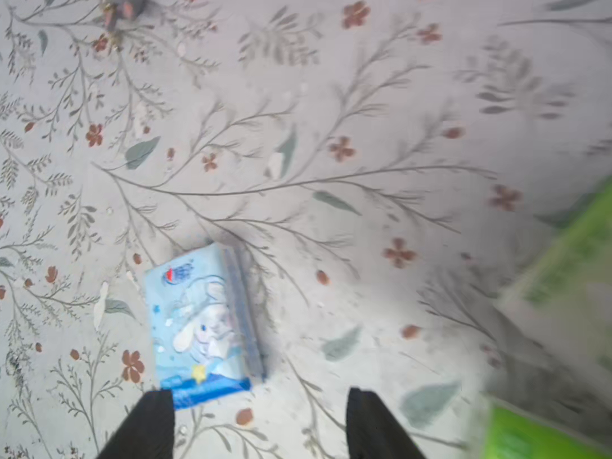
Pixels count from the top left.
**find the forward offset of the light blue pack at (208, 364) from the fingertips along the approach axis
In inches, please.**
3.0

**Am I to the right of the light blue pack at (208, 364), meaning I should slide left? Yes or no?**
Yes

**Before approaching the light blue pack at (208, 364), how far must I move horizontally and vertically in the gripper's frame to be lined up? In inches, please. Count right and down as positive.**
-1.1, 2.8

